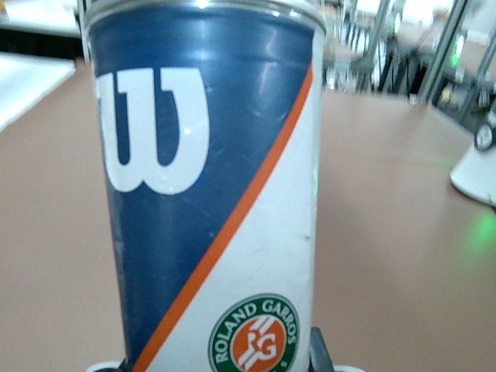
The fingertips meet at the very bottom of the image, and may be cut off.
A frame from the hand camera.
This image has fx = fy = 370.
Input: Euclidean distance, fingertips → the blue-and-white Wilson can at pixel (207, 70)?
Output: 12.4cm
